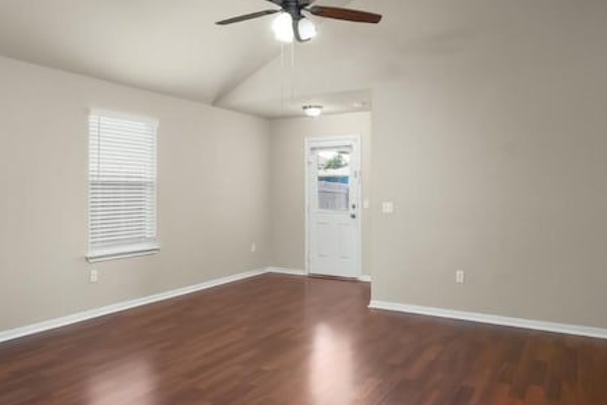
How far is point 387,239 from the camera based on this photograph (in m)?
5.22

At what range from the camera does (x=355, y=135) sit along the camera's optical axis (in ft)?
22.6

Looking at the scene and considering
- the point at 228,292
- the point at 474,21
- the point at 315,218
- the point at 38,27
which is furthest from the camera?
the point at 315,218

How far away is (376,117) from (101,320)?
11.9 ft

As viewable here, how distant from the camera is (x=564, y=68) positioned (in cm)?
431

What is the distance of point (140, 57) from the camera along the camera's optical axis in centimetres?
485

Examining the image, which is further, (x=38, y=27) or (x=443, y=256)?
(x=443, y=256)

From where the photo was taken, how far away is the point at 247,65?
5.89 metres

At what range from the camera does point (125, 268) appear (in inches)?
208

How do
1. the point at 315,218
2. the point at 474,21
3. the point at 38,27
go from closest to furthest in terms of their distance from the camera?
the point at 38,27 → the point at 474,21 → the point at 315,218

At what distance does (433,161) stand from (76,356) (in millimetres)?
3770

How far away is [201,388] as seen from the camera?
124 inches

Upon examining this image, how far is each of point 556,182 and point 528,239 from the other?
587 mm

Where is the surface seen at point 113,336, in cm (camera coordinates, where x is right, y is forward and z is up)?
(-172, 427, -121)

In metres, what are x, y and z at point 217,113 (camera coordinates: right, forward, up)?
(-1.21, 6.59, 1.25)

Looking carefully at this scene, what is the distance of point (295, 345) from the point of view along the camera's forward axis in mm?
4000

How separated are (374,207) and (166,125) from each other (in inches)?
108

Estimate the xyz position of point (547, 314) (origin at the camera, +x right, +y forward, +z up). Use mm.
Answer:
(2294, 4449, -1051)

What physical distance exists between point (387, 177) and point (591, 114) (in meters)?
1.99

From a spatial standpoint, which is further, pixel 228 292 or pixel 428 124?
pixel 228 292

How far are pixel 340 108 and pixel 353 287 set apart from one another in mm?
2461

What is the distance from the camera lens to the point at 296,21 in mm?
3168

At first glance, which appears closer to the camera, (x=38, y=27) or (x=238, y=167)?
(x=38, y=27)
